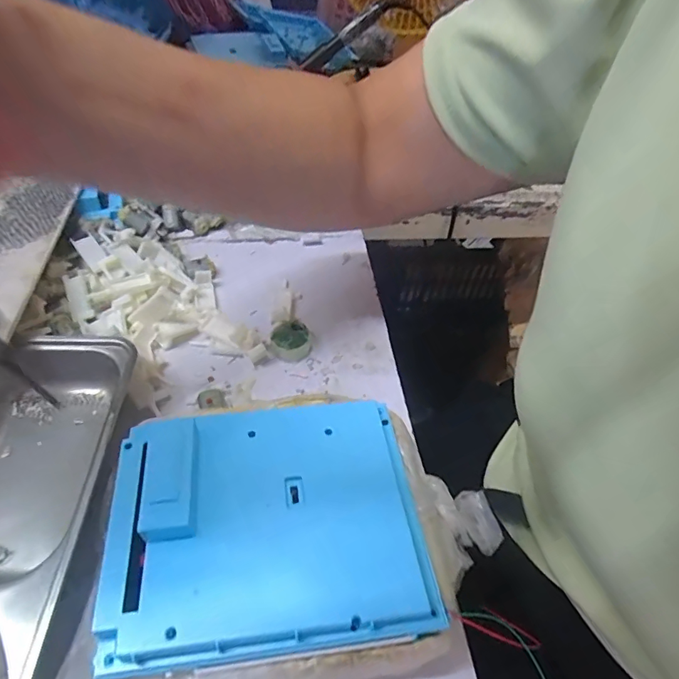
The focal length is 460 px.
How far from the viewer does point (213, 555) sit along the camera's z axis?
214 millimetres

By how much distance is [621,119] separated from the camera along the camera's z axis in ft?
0.67

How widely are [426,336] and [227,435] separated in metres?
0.89

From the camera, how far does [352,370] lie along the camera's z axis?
1.242ft

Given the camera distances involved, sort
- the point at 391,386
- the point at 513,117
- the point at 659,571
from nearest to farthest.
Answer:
the point at 659,571, the point at 513,117, the point at 391,386

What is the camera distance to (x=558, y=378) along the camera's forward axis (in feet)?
0.77

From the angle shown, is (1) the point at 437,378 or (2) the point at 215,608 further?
(1) the point at 437,378

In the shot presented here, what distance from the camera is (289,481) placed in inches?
9.67

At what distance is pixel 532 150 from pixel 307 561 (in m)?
0.24

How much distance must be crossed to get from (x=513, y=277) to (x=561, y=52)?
621mm

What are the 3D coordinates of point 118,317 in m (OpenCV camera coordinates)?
(-0.183, -0.017, 0.371)

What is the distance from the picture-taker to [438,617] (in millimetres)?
214

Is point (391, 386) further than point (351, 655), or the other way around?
point (391, 386)

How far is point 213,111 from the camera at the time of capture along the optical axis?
220mm

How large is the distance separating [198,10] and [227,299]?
689 mm

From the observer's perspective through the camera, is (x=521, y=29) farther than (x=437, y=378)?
No

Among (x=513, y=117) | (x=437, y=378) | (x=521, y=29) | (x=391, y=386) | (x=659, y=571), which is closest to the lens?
(x=659, y=571)

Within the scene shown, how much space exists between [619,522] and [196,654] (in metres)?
0.20

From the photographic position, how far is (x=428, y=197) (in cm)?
31.2

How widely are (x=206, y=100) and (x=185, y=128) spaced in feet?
0.06

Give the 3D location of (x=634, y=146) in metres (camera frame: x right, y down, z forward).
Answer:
(0.122, -0.080, 0.202)

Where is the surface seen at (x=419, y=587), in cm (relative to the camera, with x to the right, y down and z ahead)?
(3.8, 11.8, 21.5)

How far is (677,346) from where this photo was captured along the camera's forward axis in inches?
7.45
